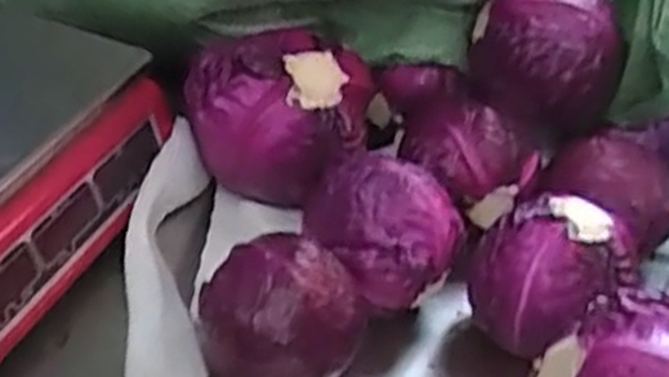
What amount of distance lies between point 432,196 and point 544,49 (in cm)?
14.0

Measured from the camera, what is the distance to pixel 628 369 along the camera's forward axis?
0.468 m

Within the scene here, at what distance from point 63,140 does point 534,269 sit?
0.306 m

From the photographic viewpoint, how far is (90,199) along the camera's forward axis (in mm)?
637

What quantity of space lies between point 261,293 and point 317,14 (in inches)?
10.02

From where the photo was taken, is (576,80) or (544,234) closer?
(544,234)

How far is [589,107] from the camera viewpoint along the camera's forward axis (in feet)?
2.325

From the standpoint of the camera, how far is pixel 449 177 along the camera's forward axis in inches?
27.02

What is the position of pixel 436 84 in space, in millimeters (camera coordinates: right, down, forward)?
(80, -81, 749)

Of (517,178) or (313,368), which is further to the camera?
(517,178)

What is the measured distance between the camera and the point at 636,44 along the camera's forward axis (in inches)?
26.17

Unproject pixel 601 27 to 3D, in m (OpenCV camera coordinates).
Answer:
(0.186, -0.112, 0.669)

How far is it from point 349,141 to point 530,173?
0.129 m

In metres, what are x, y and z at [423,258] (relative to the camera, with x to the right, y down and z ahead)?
(0.056, 0.044, 0.604)

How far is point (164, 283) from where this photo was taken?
24.78 inches

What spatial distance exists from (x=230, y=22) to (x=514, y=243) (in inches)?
10.55

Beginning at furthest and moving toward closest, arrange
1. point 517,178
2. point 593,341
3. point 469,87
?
1. point 469,87
2. point 517,178
3. point 593,341

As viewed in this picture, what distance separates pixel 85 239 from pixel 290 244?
154mm

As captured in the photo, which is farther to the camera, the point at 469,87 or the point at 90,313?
the point at 469,87

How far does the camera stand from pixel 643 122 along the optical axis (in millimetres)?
714

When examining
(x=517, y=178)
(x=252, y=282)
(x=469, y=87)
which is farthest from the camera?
(x=469, y=87)

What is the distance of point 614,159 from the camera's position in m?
0.658

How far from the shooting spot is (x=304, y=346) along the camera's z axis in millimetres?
547
